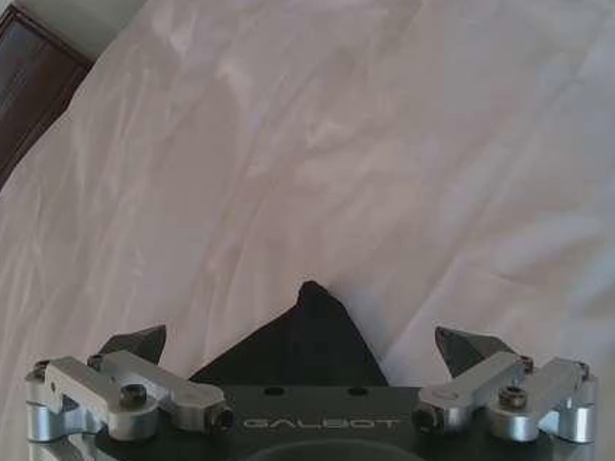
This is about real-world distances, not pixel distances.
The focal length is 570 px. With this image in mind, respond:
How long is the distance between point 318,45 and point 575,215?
33.9 centimetres

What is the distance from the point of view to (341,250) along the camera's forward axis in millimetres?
374

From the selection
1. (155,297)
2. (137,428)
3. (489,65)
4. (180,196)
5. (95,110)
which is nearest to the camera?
(137,428)

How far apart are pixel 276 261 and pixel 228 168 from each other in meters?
0.159

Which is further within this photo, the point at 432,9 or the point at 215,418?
the point at 432,9

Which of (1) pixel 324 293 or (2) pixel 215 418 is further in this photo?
(1) pixel 324 293

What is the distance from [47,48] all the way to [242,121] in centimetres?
245.3

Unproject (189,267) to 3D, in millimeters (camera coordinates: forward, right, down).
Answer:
(499, -105, 32)

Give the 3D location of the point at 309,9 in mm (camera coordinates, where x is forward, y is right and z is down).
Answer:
(591, 2, -234)

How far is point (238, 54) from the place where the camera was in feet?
2.175

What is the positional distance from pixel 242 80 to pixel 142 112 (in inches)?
10.57

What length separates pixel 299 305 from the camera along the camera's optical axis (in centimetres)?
36.2

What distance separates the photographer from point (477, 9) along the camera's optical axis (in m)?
0.379

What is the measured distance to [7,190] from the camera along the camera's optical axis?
1281mm

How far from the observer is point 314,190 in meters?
0.427

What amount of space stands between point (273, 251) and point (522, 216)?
194 mm

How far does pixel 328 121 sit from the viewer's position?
45.7 cm

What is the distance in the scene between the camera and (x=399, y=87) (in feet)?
1.319

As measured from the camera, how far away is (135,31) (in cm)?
125.1

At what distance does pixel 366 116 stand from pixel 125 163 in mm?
445

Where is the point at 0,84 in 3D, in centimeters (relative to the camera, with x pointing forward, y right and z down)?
(257.6, -145.6, -69.2)

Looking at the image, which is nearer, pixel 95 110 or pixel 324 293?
pixel 324 293

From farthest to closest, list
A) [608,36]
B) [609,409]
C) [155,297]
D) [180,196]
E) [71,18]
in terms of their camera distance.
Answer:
[71,18], [180,196], [155,297], [608,36], [609,409]
